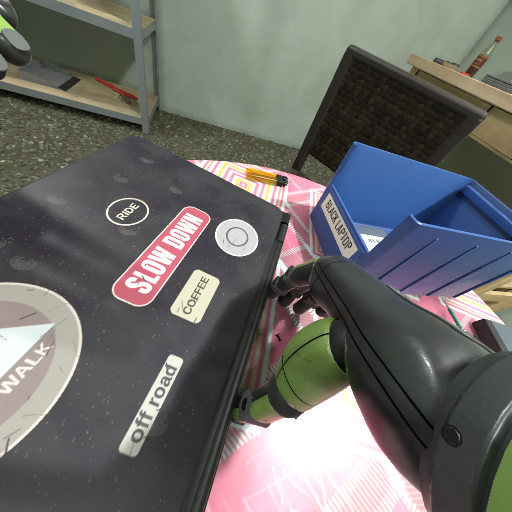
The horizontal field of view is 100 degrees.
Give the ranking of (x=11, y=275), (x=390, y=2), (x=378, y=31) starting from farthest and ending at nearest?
(x=378, y=31)
(x=390, y=2)
(x=11, y=275)

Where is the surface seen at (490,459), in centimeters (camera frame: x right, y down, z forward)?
(4.5, 3.9, 4.1)

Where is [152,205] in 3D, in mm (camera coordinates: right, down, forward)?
(-102, -50, 210)

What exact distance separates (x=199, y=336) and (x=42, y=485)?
0.092 m

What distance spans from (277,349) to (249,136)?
6.973 feet

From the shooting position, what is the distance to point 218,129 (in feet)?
6.069

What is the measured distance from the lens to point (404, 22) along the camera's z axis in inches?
58.43

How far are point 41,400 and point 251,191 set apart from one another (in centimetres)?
32.2

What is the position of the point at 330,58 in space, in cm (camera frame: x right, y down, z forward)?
(56.0, -148.3, 159.8)

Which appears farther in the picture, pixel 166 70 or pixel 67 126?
pixel 166 70

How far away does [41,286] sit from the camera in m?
0.139

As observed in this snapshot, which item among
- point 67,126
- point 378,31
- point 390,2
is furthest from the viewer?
point 378,31

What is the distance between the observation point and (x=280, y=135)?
2.006 metres

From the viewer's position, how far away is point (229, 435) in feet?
0.516

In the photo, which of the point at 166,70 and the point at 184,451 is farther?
the point at 166,70

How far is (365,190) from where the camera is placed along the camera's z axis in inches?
13.00

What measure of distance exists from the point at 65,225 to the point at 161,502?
189mm

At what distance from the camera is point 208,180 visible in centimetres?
26.4

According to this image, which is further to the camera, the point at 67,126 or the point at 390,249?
the point at 67,126

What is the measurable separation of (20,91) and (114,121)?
17.99 inches

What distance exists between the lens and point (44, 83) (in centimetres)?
128.2

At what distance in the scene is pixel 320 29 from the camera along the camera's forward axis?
147.1 cm

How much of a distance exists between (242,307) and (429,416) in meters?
0.138
